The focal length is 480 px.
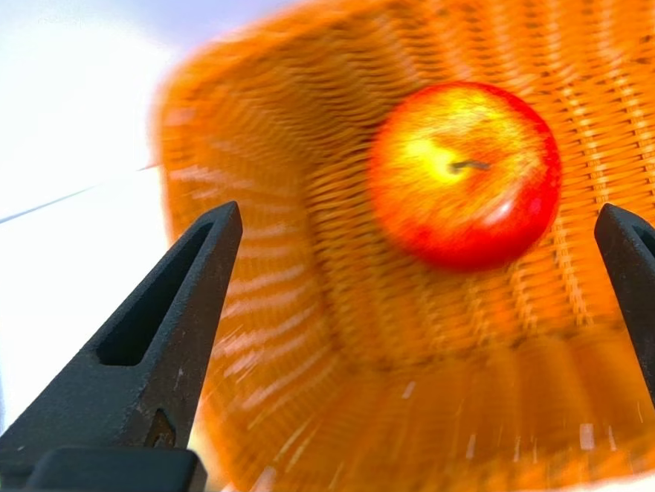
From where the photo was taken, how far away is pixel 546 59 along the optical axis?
0.22 m

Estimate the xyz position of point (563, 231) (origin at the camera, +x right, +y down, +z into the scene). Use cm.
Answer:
(11.5, -0.7, 22.4)

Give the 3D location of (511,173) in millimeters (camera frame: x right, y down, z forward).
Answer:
(68, -27, 173)

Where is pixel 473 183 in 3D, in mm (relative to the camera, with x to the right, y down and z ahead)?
(55, -24, 177)

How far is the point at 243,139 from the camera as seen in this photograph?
0.24 m

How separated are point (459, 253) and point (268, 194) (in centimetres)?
11.0

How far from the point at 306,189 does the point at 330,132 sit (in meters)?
0.04

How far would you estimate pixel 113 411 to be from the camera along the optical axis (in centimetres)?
6.9

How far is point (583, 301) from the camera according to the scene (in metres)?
0.22

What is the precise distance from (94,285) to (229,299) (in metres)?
0.17

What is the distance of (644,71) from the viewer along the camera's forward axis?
0.710ft

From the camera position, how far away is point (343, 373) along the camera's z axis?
25.4cm

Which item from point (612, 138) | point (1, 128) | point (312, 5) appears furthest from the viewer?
point (1, 128)

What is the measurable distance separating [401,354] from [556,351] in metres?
0.08

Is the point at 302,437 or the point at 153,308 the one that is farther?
the point at 302,437

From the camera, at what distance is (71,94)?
0.24 metres

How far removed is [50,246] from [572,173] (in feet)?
1.15

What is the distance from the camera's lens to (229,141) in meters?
0.23

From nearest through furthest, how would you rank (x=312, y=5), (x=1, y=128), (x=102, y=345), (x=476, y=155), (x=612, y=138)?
(x=102, y=345) < (x=476, y=155) < (x=312, y=5) < (x=612, y=138) < (x=1, y=128)

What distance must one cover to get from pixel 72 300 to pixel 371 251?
0.22m

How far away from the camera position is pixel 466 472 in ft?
0.55

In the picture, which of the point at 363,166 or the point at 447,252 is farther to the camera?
the point at 363,166

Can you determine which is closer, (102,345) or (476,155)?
(102,345)
